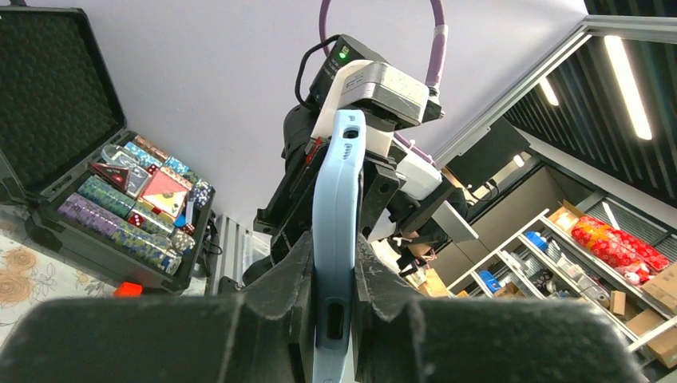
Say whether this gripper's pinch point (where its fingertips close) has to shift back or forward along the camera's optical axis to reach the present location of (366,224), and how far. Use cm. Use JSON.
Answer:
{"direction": "forward", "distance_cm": 9.1}

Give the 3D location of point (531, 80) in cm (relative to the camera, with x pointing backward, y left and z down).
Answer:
(-81.3, -45.7, -27.5)

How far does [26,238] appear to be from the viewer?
42.7 centimetres

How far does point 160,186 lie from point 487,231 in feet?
14.572

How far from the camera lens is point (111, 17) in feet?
1.982

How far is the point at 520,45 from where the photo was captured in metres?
0.785

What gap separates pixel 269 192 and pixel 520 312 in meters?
0.831

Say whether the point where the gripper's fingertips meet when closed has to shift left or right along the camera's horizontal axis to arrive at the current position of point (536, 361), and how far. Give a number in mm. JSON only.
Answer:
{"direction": "right", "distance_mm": 20}

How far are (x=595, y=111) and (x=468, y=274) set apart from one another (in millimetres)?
2222

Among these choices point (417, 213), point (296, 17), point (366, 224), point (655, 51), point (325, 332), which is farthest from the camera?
point (655, 51)

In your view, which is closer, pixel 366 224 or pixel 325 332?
pixel 325 332

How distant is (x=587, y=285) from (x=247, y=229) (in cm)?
362.8

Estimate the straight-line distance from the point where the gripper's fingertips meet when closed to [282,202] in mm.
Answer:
119

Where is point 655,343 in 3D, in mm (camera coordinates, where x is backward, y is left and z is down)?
(-2697, -2499, 1174)

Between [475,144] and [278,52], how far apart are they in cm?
62.4

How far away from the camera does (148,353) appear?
0.031m

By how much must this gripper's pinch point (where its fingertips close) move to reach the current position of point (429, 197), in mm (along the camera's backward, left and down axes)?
(-408, -146, -15)

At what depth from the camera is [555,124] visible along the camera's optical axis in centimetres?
426.0

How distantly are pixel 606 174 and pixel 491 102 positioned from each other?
420.4 centimetres

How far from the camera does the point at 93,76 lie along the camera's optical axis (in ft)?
2.008

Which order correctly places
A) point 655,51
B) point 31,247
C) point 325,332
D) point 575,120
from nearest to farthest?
point 325,332, point 31,247, point 655,51, point 575,120

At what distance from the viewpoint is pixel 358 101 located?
0.207m

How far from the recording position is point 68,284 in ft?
1.392

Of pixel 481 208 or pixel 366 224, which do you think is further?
pixel 481 208

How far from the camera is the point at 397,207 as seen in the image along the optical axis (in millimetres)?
571

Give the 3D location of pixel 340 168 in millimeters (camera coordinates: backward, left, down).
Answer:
(-99, 0, -8)

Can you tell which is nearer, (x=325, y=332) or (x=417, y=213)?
(x=325, y=332)
